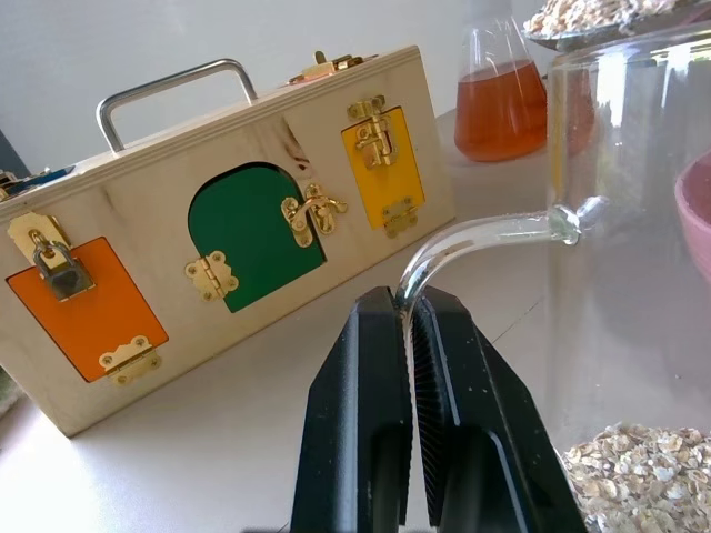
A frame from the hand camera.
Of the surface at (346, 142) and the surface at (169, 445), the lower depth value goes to the surface at (169, 445).
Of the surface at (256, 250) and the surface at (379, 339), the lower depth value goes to the surface at (379, 339).
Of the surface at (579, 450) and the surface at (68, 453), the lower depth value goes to the surface at (579, 450).
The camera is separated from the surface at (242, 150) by 24.2 centimetres.
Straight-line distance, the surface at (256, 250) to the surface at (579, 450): 19.0 centimetres.
